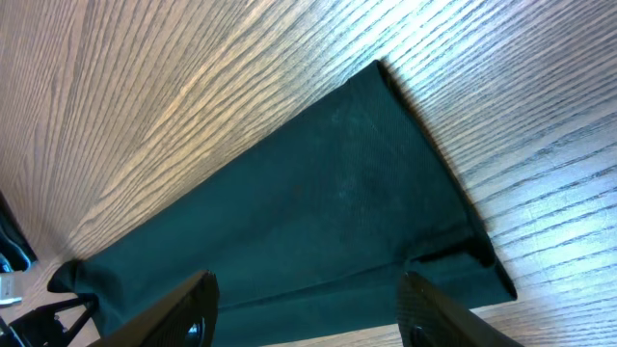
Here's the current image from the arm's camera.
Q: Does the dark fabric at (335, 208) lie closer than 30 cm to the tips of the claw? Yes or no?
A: yes
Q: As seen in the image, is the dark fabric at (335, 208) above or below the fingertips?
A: above
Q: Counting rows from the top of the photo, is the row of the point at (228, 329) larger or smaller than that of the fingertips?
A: larger
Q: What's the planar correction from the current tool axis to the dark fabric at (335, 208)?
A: 2.0 cm right, 4.5 cm down
